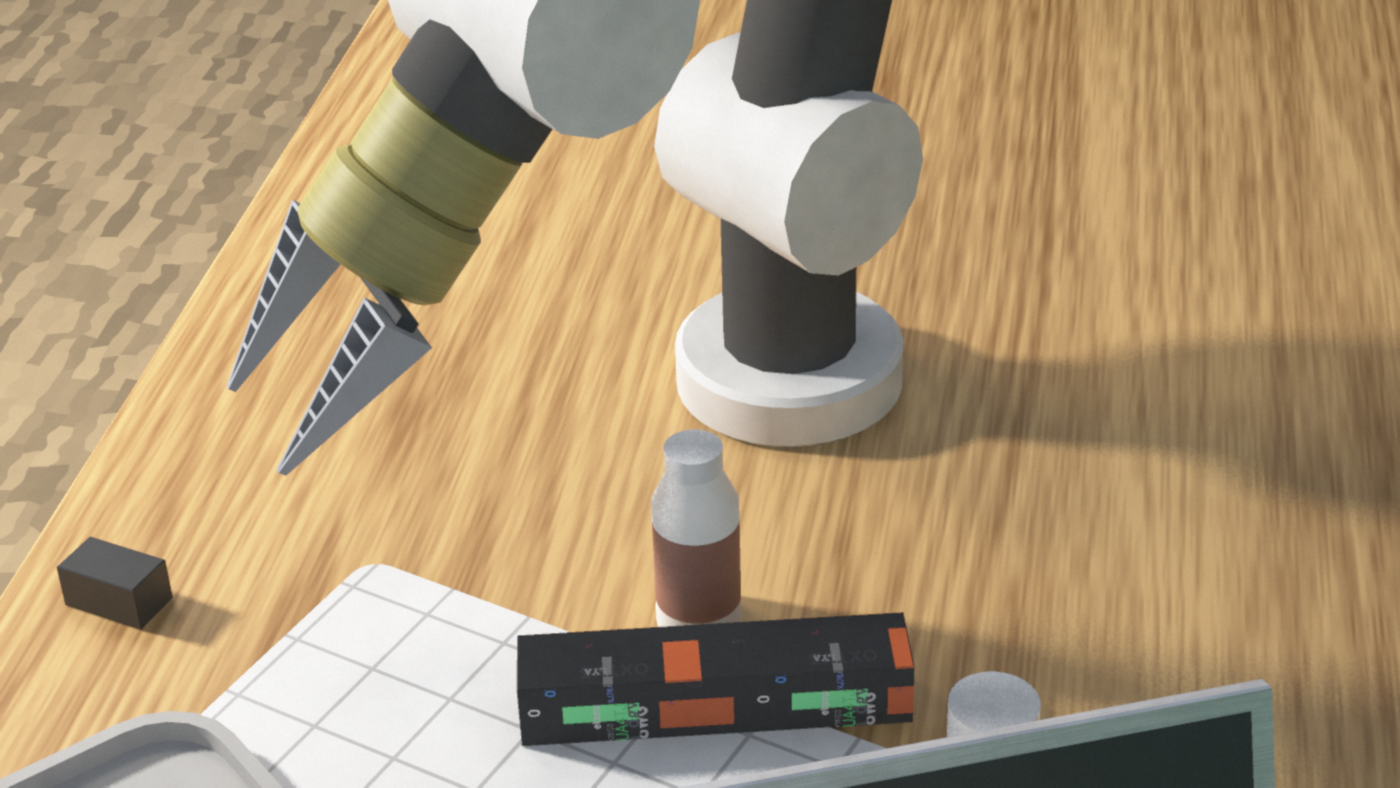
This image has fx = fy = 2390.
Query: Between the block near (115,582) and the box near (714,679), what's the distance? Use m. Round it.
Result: approximately 0.3 m
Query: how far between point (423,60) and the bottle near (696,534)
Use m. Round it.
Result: approximately 0.3 m
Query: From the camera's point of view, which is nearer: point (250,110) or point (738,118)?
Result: point (738,118)
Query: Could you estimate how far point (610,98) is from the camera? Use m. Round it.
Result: approximately 1.1 m
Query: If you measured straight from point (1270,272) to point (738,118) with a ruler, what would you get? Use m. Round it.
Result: approximately 0.4 m
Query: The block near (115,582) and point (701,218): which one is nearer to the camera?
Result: the block near (115,582)
